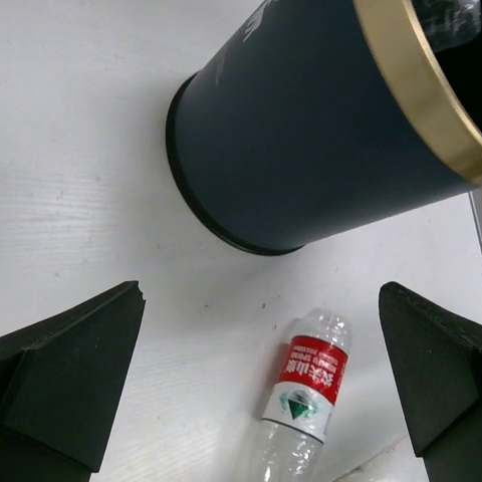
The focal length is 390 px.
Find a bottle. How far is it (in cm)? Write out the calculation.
Location: (290, 436)
Edges: (272, 391), (332, 409)
Apparent size = √((332 − 272)² + (409 − 391)²) = 63 px
Physical size ≈ 6.1 cm
Distance = focal length × physical size / apparent size = 390 × 6.1 / 63 = 37.8 cm
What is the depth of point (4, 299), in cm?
28.6
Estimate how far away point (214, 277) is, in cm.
39.8
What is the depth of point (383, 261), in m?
0.581
